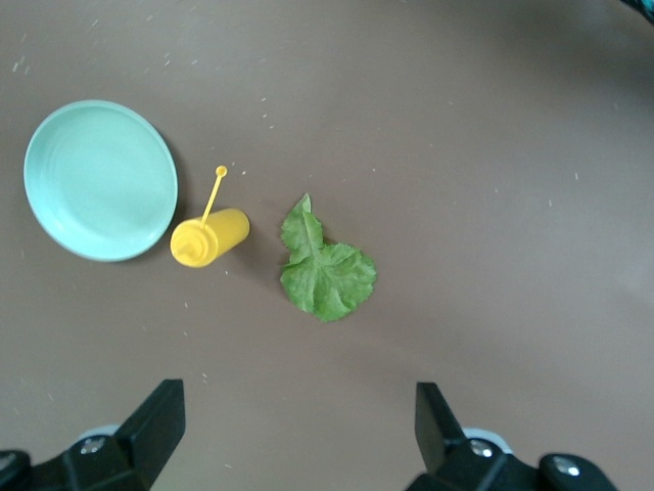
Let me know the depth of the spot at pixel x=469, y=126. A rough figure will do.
495mm.
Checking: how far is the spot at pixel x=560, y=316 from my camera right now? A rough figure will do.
535mm.
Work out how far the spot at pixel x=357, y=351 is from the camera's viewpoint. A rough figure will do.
554mm.
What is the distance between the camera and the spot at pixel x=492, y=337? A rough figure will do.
544mm.
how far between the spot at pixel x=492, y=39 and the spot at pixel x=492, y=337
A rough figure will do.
383mm.
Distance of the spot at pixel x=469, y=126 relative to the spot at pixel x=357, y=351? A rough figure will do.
333mm.
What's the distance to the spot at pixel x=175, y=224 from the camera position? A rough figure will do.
530mm.
